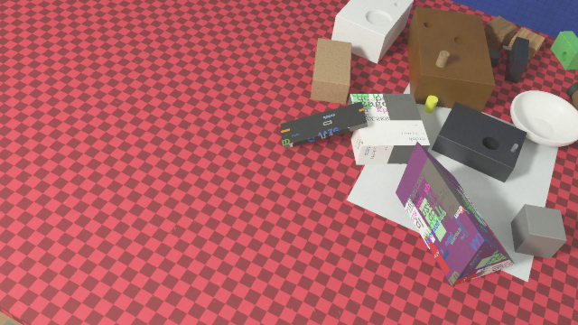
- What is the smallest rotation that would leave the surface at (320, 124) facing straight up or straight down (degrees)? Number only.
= 22
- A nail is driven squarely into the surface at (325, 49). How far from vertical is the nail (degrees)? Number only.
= 0
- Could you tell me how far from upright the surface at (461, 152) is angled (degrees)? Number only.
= 1
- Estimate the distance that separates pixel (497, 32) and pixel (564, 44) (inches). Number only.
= 5
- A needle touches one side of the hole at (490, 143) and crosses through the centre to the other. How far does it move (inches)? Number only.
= 1
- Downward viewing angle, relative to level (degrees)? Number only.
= 50
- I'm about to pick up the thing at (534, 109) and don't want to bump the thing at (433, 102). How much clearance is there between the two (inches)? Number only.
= 5
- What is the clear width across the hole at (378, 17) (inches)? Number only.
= 2
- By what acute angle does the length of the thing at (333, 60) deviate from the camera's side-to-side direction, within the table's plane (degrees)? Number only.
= 84
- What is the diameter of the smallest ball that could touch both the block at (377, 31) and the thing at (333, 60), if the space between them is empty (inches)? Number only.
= 1
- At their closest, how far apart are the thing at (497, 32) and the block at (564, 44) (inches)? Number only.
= 3
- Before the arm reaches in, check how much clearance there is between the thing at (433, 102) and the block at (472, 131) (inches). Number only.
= 1
